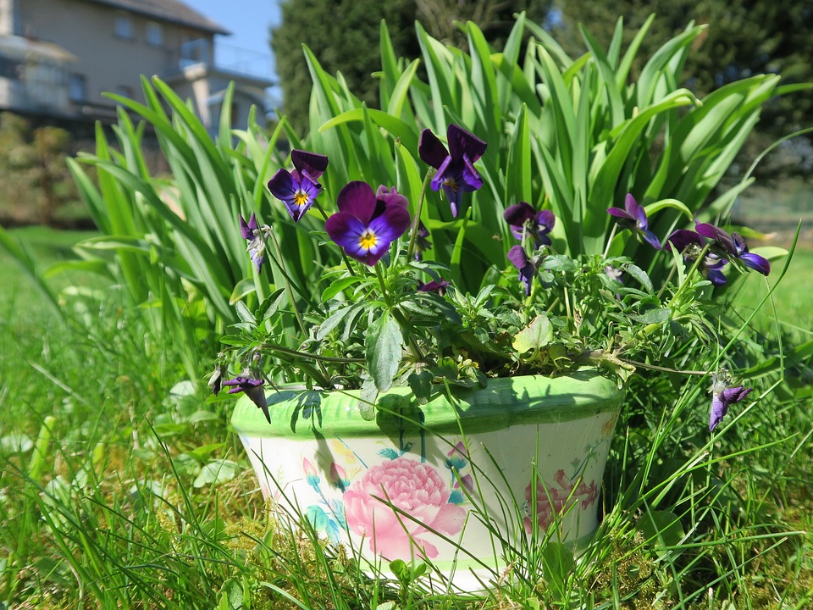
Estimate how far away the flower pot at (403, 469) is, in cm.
42.0
